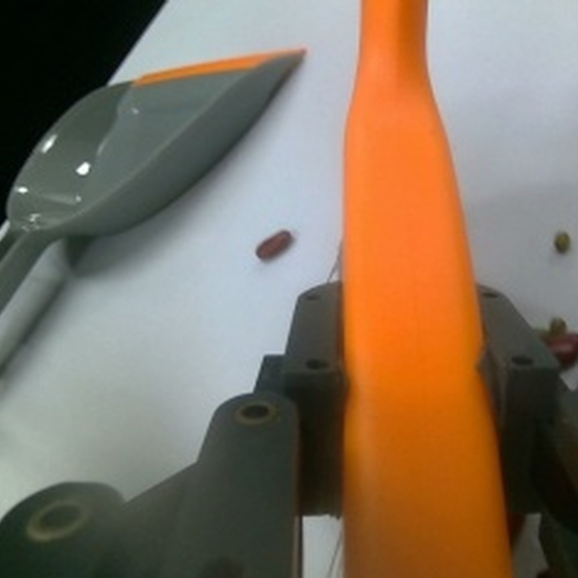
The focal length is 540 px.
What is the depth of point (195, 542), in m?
0.05
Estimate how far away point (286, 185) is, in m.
0.23
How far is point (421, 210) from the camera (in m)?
0.09
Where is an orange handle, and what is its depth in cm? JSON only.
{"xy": [424, 500], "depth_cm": 7.1}
